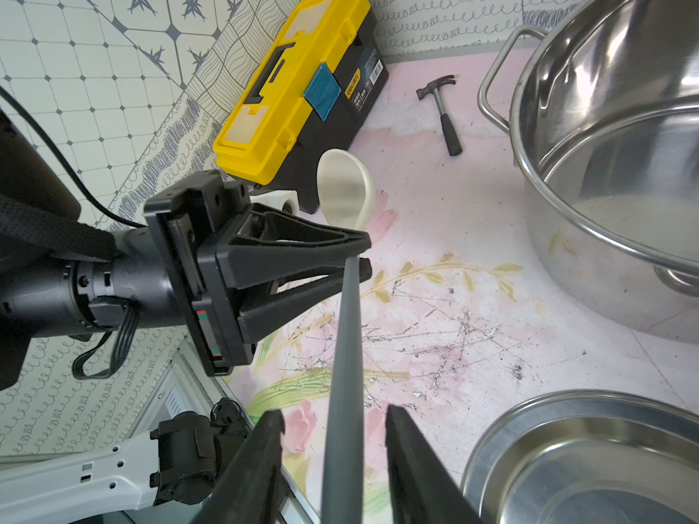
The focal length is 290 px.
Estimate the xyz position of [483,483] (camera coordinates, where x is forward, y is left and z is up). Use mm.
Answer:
(309, -133, -207)

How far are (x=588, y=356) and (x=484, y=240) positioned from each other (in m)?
0.158

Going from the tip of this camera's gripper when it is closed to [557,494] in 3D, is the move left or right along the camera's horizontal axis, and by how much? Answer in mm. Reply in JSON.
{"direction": "right", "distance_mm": 189}

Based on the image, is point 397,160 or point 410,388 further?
point 397,160

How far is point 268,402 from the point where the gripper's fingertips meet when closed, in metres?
0.432

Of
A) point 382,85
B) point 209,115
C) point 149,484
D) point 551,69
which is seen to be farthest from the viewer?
point 382,85

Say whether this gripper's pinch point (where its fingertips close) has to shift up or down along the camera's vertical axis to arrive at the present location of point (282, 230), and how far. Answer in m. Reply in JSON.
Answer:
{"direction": "up", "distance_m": 0.067}

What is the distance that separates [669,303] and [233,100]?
0.662 metres

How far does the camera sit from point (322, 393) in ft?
1.424

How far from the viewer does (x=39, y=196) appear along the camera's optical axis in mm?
126

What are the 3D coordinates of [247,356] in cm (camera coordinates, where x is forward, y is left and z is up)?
(16.1, 5.8, -4.9)

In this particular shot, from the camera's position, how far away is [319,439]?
410 millimetres

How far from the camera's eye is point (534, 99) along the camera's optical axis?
0.912 ft

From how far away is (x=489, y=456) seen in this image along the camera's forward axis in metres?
0.314

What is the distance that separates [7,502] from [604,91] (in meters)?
0.711

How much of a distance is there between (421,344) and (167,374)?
57.2 cm

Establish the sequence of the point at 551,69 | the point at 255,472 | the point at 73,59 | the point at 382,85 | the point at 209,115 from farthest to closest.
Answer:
1. the point at 382,85
2. the point at 209,115
3. the point at 73,59
4. the point at 551,69
5. the point at 255,472

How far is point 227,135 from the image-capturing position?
0.506m

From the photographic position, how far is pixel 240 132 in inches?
19.03

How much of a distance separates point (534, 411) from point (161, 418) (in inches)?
25.96

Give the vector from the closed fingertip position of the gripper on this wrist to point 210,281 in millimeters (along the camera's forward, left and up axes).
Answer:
(41, 61, 40)

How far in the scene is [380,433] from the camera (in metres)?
0.375

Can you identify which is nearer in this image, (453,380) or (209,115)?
(453,380)

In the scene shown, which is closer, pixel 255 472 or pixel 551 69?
pixel 255 472

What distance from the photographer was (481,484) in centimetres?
30.9

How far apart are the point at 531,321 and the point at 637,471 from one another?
13.2 cm

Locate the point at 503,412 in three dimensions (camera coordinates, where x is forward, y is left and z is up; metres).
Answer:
(0.325, -0.161, -0.148)
